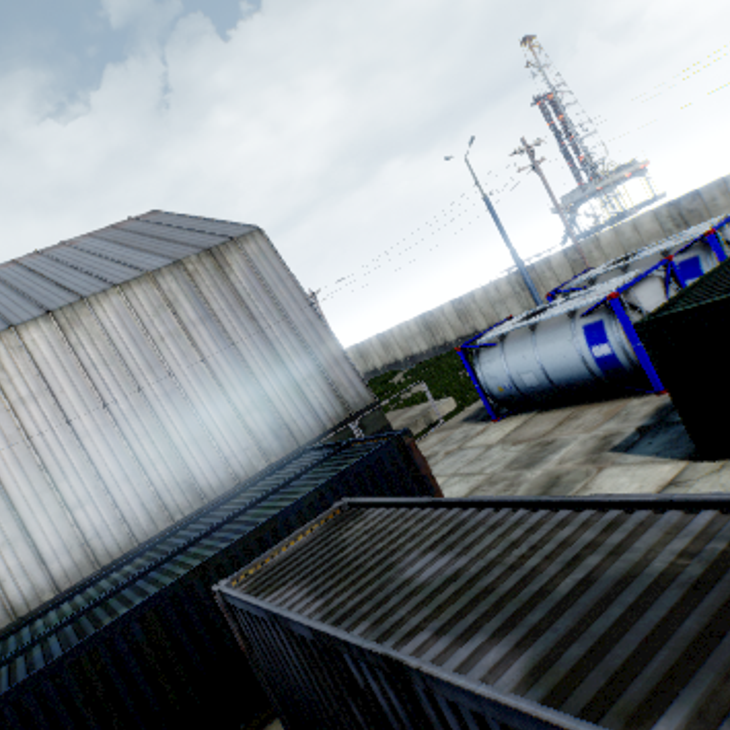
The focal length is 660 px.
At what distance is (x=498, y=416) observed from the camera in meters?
23.9

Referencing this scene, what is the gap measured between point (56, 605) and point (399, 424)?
57.5 ft

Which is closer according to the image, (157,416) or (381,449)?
(381,449)

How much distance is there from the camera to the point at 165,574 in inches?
495

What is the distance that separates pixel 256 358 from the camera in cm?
2756

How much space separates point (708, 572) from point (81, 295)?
25611 millimetres

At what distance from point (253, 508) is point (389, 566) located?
757cm

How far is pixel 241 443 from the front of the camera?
2592 cm

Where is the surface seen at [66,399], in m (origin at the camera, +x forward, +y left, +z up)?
(24.01, 11.24, -1.33)

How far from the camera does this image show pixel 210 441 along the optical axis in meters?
25.5

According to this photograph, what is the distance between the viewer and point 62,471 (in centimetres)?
2301

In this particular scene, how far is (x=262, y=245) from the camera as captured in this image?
29860mm

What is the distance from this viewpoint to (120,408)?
24.6 metres

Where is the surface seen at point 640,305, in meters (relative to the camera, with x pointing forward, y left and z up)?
(18.28, -7.36, 1.61)

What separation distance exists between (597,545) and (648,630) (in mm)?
1407

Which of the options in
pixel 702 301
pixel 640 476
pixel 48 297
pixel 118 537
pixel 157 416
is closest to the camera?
pixel 702 301

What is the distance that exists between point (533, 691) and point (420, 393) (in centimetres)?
3249

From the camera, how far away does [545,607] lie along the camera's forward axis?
519 centimetres

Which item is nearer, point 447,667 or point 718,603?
point 718,603

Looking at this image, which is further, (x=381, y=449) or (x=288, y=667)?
(x=381, y=449)

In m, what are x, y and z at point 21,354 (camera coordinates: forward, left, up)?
(24.01, 13.01, 0.37)

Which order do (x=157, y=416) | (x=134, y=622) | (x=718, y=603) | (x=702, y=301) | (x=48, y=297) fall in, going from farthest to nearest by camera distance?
(x=48, y=297), (x=157, y=416), (x=702, y=301), (x=134, y=622), (x=718, y=603)

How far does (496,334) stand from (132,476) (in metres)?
14.0
